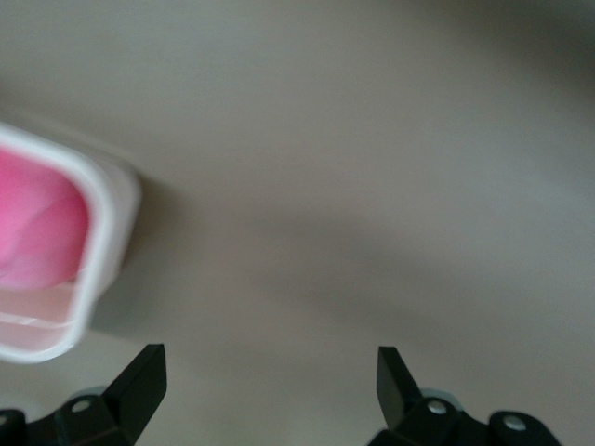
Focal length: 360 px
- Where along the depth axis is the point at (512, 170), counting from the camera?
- 49.0 cm.
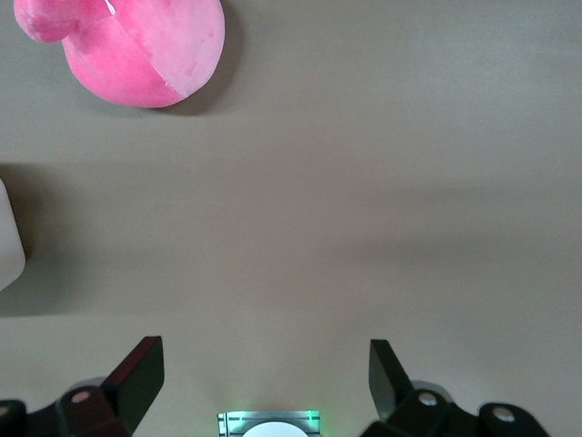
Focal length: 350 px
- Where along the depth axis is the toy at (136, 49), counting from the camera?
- 34.5 cm.
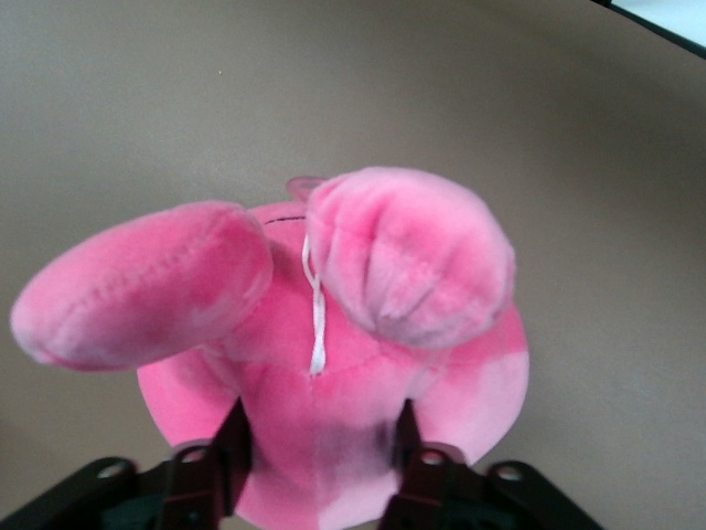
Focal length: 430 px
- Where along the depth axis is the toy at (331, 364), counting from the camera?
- 14.6 cm.
